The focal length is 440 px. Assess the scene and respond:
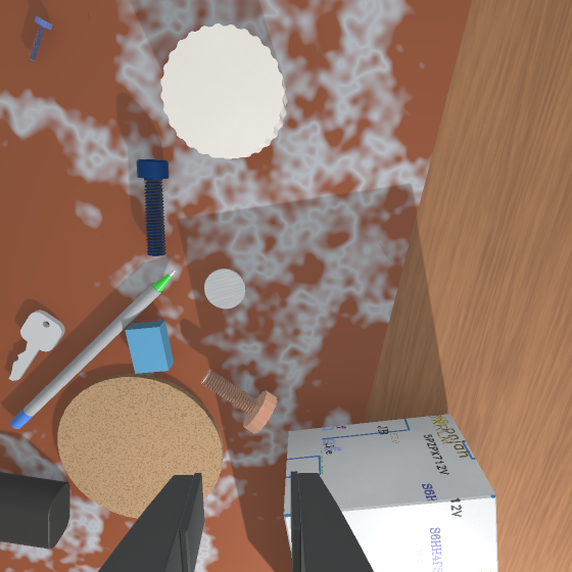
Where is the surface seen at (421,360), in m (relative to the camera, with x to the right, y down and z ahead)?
(0.079, 0.043, 0.257)

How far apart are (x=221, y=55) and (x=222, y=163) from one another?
5.5cm

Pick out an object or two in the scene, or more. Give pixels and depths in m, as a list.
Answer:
- coaster (137, 440): 0.273 m
- pen (91, 350): 0.253 m
- bolt (251, 406): 0.250 m
- coin (225, 288): 0.245 m
- cap (224, 92): 0.189 m
- key (37, 339): 0.257 m

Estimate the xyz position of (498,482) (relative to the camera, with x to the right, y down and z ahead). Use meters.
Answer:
(0.134, 0.124, 0.278)

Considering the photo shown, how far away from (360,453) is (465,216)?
0.457ft

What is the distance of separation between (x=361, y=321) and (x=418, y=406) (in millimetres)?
66

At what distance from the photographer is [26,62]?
21.8cm

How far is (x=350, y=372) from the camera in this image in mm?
258

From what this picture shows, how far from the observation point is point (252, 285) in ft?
0.807

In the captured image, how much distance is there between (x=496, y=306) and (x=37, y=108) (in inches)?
10.45

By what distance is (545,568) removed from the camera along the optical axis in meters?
0.296

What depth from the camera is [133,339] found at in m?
0.247

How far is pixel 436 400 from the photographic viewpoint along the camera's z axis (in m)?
0.264

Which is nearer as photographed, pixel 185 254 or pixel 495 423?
pixel 185 254

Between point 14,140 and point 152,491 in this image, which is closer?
point 14,140

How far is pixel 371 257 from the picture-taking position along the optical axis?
239mm

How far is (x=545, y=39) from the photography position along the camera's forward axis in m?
0.208

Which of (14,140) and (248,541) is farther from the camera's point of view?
(248,541)
